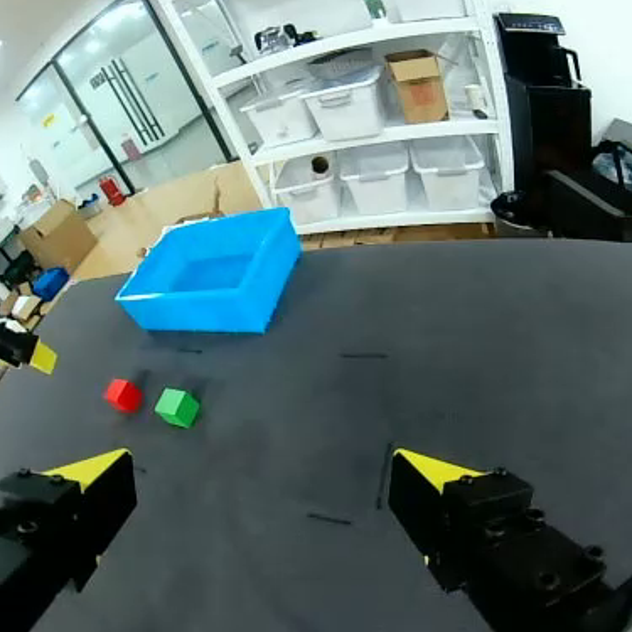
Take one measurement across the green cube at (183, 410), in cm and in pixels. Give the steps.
Physical size ≈ 4.3 cm
Opposite edges: (160, 398), (197, 417)
Size in pixels = √((197 - 160)² + (417 - 398)²) = 42 px
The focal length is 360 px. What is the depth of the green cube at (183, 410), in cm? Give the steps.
Depth = focal length · physical size / size in pixels = 360 · 4.3 / 42 = 36.9 cm
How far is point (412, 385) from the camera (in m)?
0.299
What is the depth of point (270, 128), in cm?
136.3
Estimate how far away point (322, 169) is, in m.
1.376
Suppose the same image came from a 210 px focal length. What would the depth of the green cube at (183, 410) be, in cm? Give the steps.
Depth = focal length · physical size / size in pixels = 210 · 4.3 / 42 = 21.5 cm
